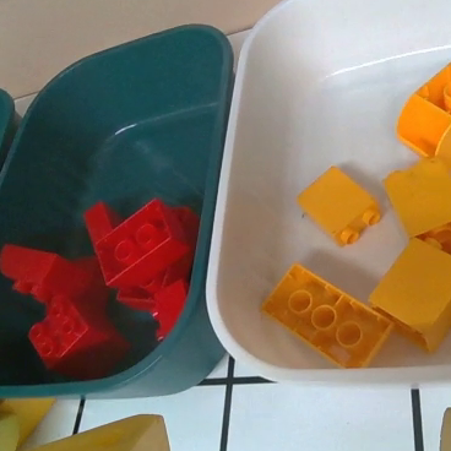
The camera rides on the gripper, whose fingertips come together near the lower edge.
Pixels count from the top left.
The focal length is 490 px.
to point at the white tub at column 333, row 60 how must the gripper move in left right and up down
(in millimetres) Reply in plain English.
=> Slide 26 mm right and 47 mm up.
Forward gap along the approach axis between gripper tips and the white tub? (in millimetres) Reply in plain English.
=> Estimated 284 mm.
